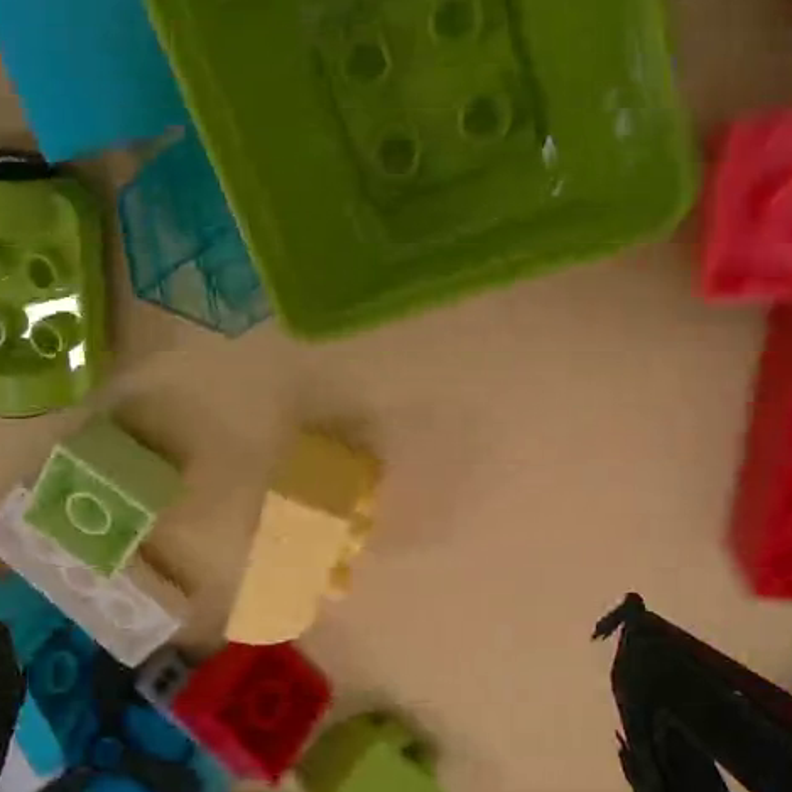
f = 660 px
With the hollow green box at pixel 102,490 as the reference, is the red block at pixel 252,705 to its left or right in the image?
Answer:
right
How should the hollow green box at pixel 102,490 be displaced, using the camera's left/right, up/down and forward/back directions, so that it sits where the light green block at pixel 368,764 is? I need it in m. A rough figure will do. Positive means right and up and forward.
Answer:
+0.07, -0.08, +0.02
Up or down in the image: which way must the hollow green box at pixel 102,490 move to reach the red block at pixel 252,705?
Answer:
down
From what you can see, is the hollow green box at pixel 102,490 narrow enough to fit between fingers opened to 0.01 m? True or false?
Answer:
false
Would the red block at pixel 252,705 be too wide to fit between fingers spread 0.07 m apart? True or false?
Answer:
false
